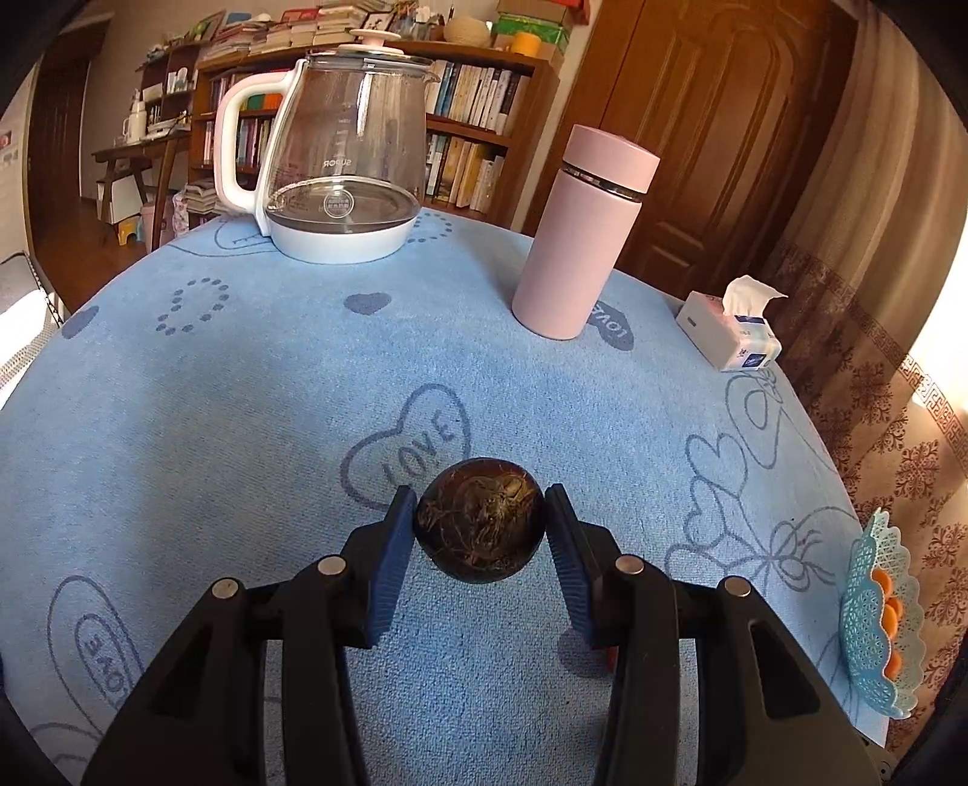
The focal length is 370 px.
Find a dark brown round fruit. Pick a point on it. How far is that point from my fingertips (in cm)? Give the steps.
Where the fingertips would meet: pixel (479, 495), depth ≈ 13.1 cm
Dark brown round fruit: pixel (478, 525), depth ≈ 10.3 cm
Forward = object depth − fingertip depth = 10.3 − 13.1 = -2.8 cm
Right of the fingertips ≈ 0.0 cm
Down from the fingertips ≈ 0.2 cm
Distance = √(forward² + right² + down²) = √((-2.8)² + 0.0² + 0.2²) = 2.8 cm
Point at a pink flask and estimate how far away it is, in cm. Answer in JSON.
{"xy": [603, 178], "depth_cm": 19.6}
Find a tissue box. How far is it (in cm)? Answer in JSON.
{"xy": [731, 342], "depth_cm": 31.9}
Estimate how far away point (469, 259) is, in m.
0.336
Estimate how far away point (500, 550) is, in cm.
10.2
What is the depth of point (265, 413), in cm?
16.5
